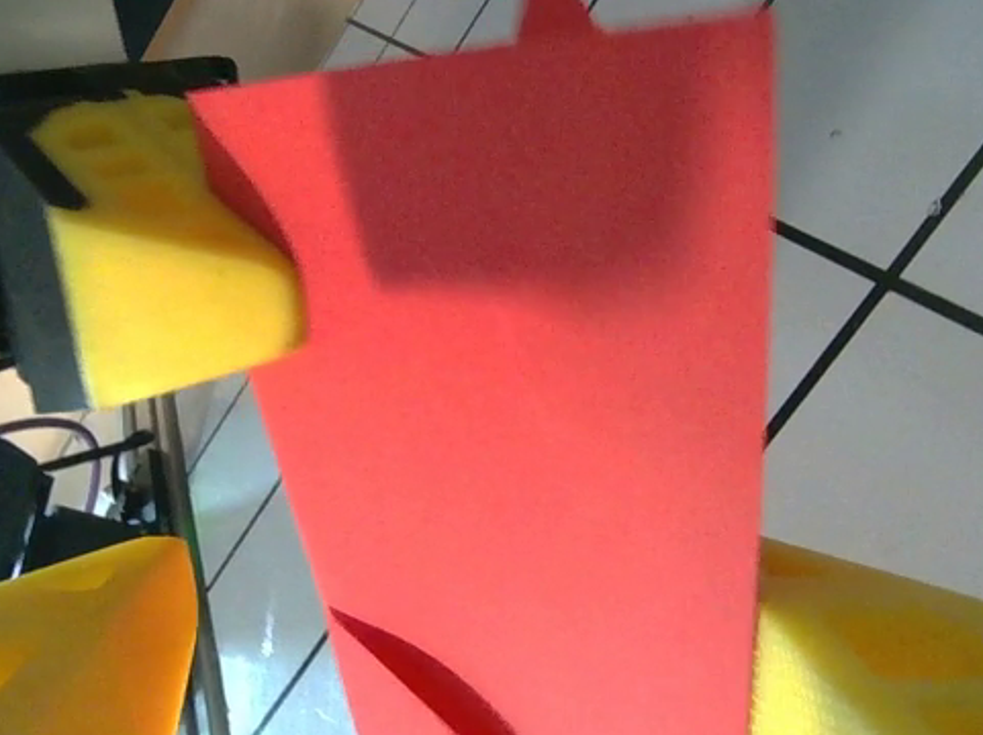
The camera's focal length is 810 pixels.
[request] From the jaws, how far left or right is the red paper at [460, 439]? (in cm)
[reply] 0.5 to the right
